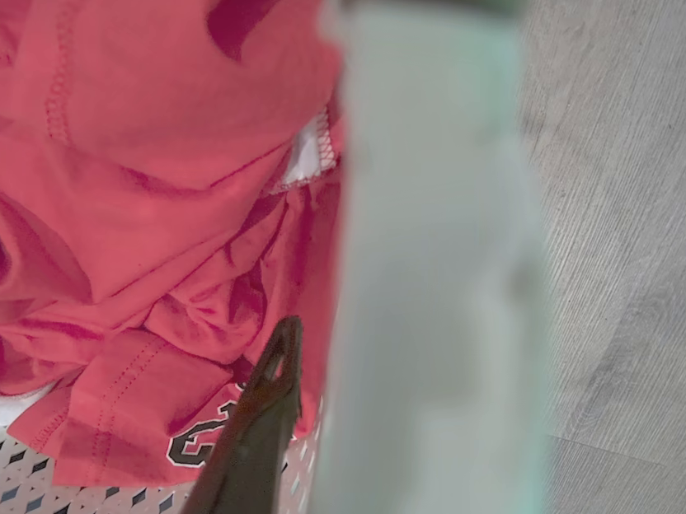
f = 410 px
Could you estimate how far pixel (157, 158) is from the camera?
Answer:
Close to 13.5 cm.
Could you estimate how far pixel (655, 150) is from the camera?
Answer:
Close to 38.0 cm.
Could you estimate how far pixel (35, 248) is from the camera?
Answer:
Close to 16.2 cm.
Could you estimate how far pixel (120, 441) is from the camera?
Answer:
Close to 19.3 cm.
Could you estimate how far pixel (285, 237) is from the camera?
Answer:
Close to 19.2 cm.
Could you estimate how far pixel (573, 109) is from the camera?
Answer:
Close to 37.9 cm.
